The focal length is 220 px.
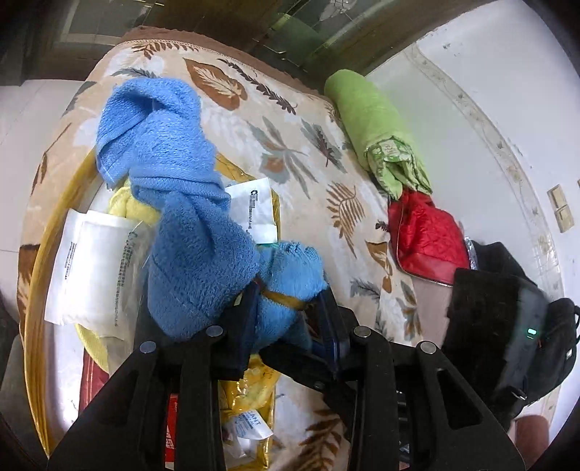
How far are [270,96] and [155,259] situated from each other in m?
0.467

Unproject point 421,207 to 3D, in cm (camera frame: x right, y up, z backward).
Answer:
(36.6, 8.2, -52.7)

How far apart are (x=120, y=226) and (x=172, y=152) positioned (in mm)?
60

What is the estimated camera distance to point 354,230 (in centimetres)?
43.4

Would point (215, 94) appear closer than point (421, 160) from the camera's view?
Yes

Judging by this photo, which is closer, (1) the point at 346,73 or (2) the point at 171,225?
(2) the point at 171,225

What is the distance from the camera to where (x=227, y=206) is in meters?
0.136

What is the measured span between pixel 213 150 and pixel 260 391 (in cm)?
16.4

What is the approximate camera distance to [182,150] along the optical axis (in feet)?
0.332

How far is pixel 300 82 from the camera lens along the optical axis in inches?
23.77

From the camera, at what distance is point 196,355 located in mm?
64

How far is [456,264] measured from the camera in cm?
46.2

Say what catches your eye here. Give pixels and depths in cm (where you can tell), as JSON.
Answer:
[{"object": "green rolled cloth", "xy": [377, 127], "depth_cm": 46.7}, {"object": "black bag", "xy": [508, 301]}, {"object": "larger knotted blue towel", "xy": [170, 188], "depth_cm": 9.9}, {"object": "leaf-patterned blanket", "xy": [301, 159], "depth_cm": 39.2}]

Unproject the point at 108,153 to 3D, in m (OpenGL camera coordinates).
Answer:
(-0.128, 0.061, -0.114)

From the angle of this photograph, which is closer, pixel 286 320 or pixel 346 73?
pixel 286 320

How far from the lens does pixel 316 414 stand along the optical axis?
0.206 metres

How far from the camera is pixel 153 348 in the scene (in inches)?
2.59

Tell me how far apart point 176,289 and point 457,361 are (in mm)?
168
